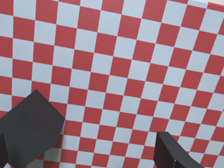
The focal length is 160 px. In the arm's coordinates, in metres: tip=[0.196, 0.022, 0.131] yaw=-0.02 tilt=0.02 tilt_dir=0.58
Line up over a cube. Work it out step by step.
Cube: at (28, 129)
Spot straight below the gripper: (86, 106)
Offset right in the image ≈ -0.039 m
Offset up in the image ≈ -0.002 m
Image right, in the arm's axes = (cos(yaw), sin(yaw)) = (cos(-0.02), sin(-0.02)) = (1.000, -0.020)
Image up, in the arm's axes = (-sin(yaw), cos(yaw)) = (0.020, 1.000)
Move = offset right × image right + offset up × image up = -0.039 × (1.000, -0.020) + (-0.002) × (0.020, 1.000) = (-0.039, -0.001) m
Target = tip + move = (0.196, 0.022) + (-0.039, -0.001) = (0.157, 0.021) m
Length of the move = √((-0.039)² + (-0.001)²) = 0.039 m
Lined up before the move (within 0.02 m)? 0.039 ≥ 0.02, so no
